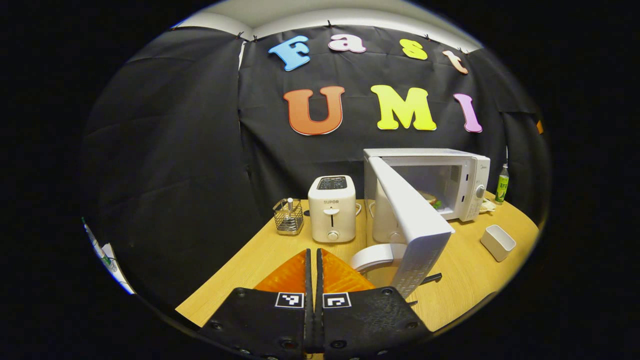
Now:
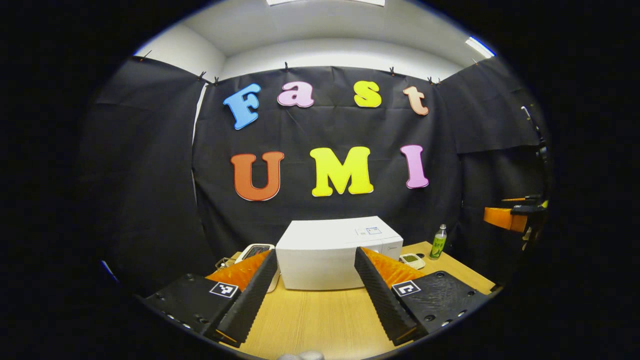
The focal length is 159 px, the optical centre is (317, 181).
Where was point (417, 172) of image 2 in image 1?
[472, 118]
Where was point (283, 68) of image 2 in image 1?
[326, 25]
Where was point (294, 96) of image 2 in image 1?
[345, 44]
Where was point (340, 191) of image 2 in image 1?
[405, 125]
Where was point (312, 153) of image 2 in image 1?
[373, 88]
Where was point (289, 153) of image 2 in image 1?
[349, 88]
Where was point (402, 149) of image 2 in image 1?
[455, 95]
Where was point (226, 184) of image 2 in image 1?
[279, 121]
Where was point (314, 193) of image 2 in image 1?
[379, 125]
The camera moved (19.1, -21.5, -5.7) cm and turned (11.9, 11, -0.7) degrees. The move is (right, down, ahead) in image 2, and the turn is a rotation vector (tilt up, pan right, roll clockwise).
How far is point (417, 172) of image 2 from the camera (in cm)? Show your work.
In image 1: (472, 118)
Lens distortion: too large to triangulate
Estimated depth ≈ 86.5 cm
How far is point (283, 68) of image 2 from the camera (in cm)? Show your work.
In image 1: (326, 25)
Lens distortion: too large to triangulate
Estimated depth ≈ 86.9 cm
